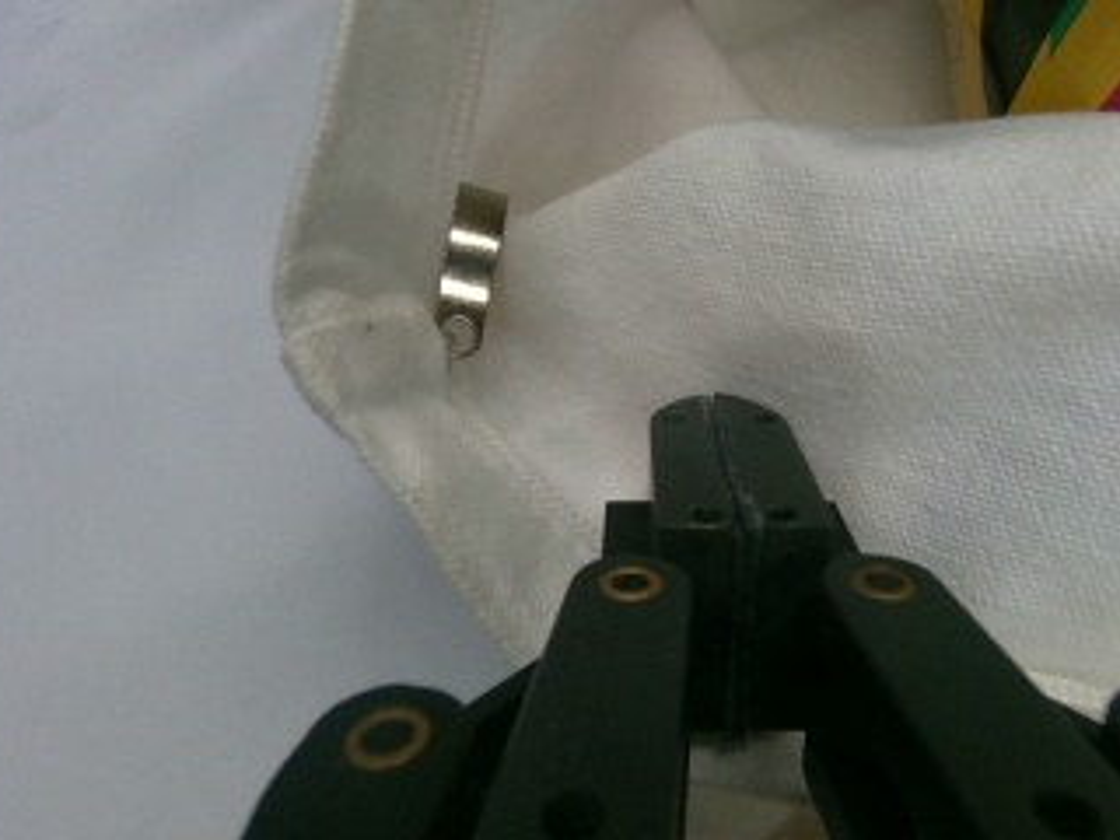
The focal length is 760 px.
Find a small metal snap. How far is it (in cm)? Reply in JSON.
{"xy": [470, 267], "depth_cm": 11.1}
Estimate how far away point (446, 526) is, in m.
0.099
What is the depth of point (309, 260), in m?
0.097
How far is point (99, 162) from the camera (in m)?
0.155
